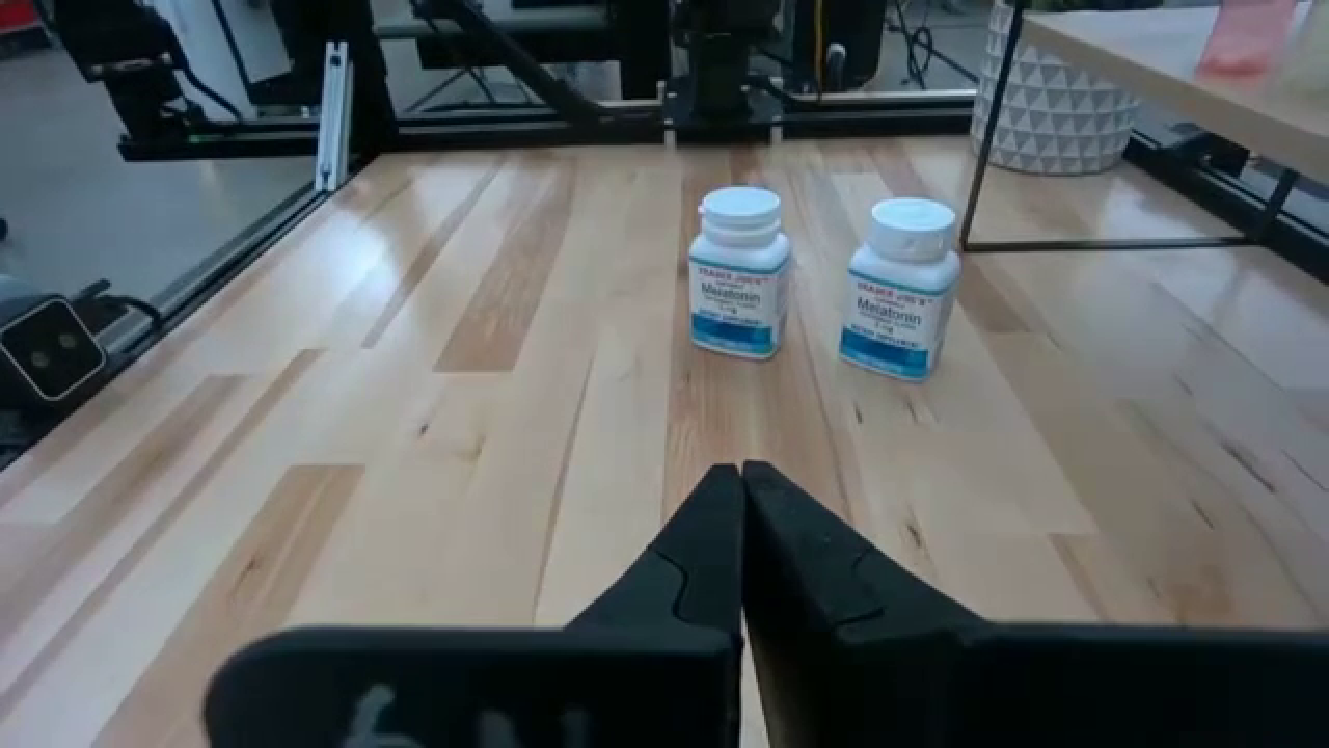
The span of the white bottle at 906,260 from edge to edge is 0.050 m.
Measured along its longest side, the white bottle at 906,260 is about 0.088 m.
